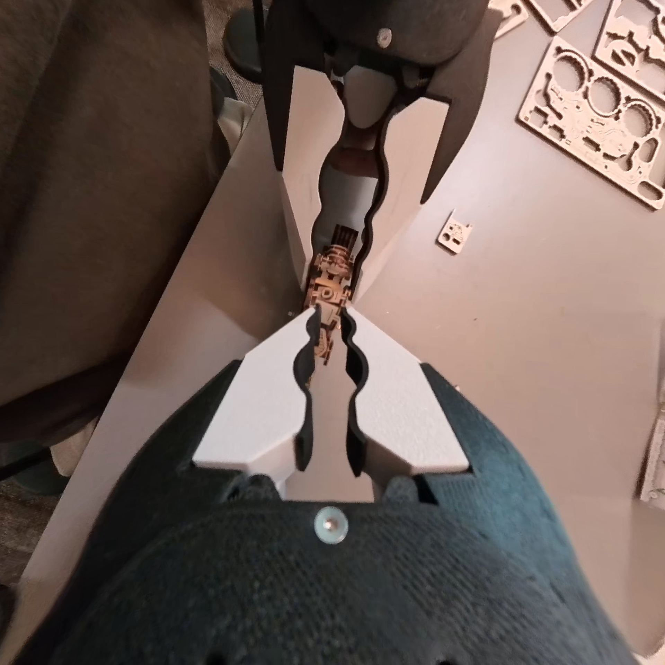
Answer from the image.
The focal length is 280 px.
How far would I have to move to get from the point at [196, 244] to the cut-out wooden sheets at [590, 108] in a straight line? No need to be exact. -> approximately 14 in
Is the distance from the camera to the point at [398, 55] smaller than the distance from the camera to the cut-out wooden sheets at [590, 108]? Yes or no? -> yes
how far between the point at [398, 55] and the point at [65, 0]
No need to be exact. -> approximately 5 in
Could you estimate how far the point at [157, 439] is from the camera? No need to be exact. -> approximately 3 in
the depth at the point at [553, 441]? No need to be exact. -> approximately 9 in
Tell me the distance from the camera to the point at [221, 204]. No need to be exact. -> approximately 8 in
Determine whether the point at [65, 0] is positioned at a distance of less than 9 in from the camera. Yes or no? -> yes
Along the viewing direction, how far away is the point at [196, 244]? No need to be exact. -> approximately 8 in
